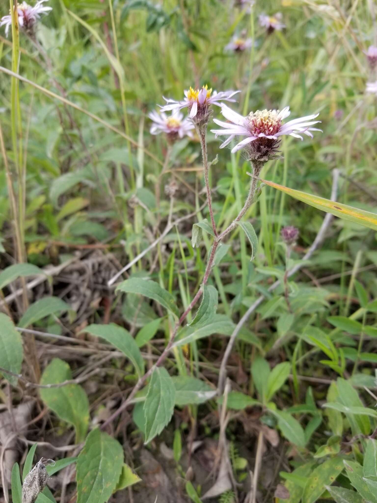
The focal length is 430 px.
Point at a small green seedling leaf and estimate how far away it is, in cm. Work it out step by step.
Pixel: (238, 401)
Edge pixels: (217, 399), (261, 404)
Apparent span = √((261 - 217)² + (404 - 399)²) = 44 px
True span ≈ 1.8 cm
Depth = focal length · true span / apparent span = 430 · 1.8 / 44 = 17.6 cm
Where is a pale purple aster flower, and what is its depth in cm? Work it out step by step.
Pixel: (261, 130)
Edge pixels: (213, 132), (319, 129)
Apparent span = √((319 - 213)² + (132 - 129)²) = 106 px
True span ≈ 3.3 cm
Depth = focal length · true span / apparent span = 430 · 3.3 / 106 = 13.4 cm
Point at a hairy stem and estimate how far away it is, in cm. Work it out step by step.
Pixel: (169, 343)
Edge pixels: (102, 428), (217, 241)
Apparent span = √((217 - 102)² + (428 - 241)²) = 220 px
True span ≈ 8.4 cm
Depth = focal length · true span / apparent span = 430 · 8.4 / 220 = 16.4 cm
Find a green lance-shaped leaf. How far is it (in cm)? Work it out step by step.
Pixel: (66, 397)
Edge pixels: (48, 364), (84, 437)
Apparent span = √((84 - 48)² + (437 - 364)²) = 81 px
True span ≈ 3.3 cm
Depth = focal length · true span / apparent span = 430 · 3.3 / 81 = 17.5 cm
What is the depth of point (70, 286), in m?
0.237
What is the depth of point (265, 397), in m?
0.178
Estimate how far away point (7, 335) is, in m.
0.157
